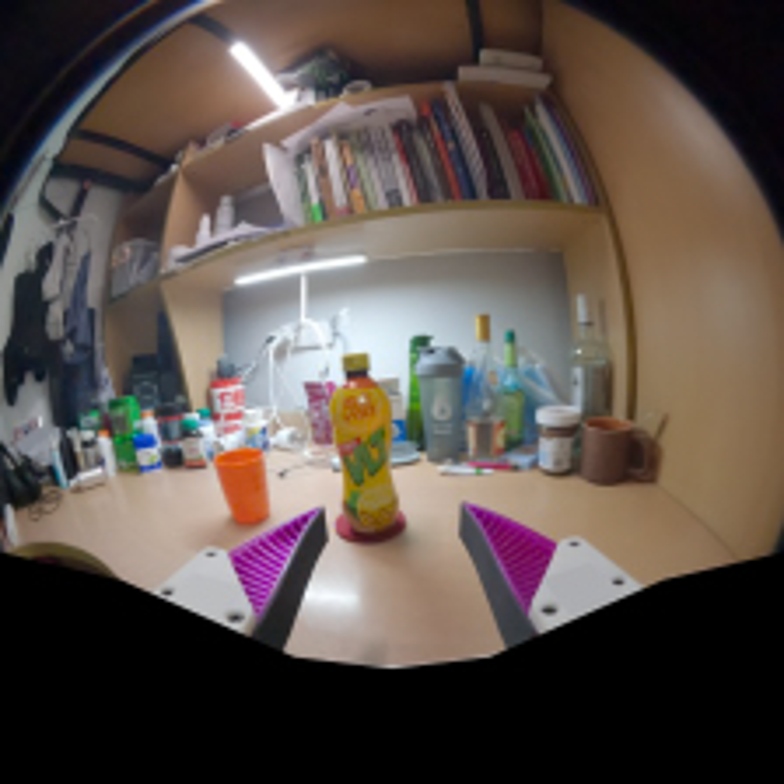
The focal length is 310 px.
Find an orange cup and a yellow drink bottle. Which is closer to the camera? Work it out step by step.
Orange cup: pixel (239, 470), depth ≈ 34.8 cm
Yellow drink bottle: pixel (362, 411), depth ≈ 29.8 cm
Comparison: 29.8 < 34.8
Answer: yellow drink bottle
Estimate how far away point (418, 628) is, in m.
0.188
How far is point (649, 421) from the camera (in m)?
0.371
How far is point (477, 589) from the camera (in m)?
0.229
